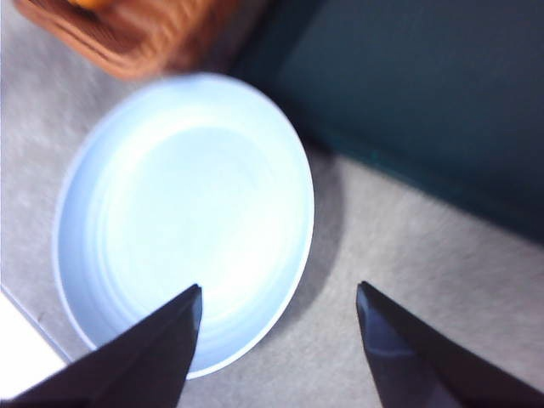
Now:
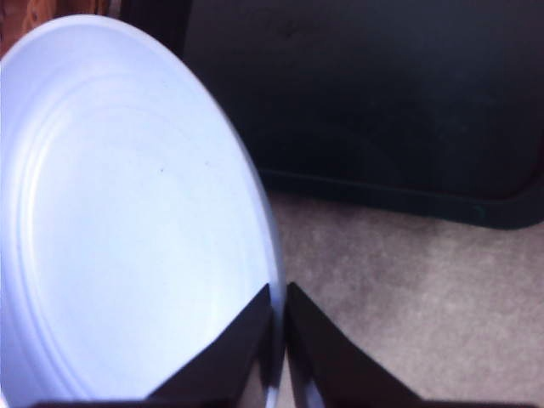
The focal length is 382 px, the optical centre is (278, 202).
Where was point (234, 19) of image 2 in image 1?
[396, 14]
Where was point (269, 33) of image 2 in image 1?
[428, 39]
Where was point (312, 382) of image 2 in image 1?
on the gripper
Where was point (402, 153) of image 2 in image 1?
[520, 181]
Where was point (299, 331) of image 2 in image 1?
on the gripper
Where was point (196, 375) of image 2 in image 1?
on the gripper
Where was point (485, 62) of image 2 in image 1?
out of view
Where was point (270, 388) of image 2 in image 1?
on the gripper
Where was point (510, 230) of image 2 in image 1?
out of view
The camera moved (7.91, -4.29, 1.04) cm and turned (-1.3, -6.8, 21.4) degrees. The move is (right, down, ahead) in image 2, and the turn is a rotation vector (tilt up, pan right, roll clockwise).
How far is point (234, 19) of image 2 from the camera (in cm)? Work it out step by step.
Match in image 1: (396, 14)
Lens distortion: small
With the camera's turn undone = (396, 14) rotated by (1.3, 6.8, -21.4) degrees = (365, -43)
Disparity in x = 365 − 234 = 131 px
Pixels from centre = 365 − 278 = 87 px
Depth = (focal length × move right − pixels from centre × move ahead) / disparity = (382 × 7.91 − 87 × 1.04) / 131 = (3021.62 − 90.48) / 131 = 2931.14 / 131 = 22.4 cm
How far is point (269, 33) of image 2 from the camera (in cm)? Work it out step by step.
Match in image 1: (428, 39)
Lens distortion: small
With the camera's turn undone = (428, 39) rotated by (1.3, 6.8, -21.4) degrees = (407, -34)
Disparity in x = 407 − 269 = 138 px
Pixels from centre = 407 − 278 = 129 px
Depth = (focal length × move right − pixels from centre × move ahead) / disparity = (382 × 7.91 − 129 × 1.04) / 138 = (3021.62 − 134.16) / 138 = 2887.46 / 138 = 20.9 cm
